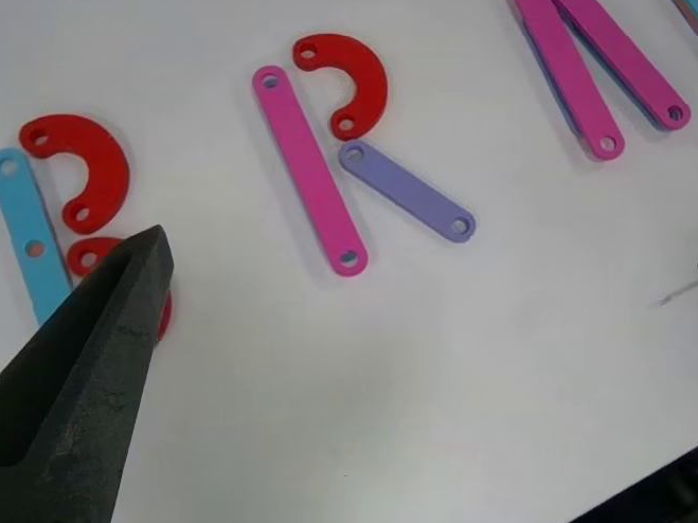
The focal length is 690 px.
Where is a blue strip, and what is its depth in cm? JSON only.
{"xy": [6, 166], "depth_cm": 36.8}
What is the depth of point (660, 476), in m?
0.376
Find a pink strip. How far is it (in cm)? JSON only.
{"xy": [340, 240], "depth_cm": 36.7}
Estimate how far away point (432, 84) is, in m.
0.404
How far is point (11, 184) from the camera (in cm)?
36.1
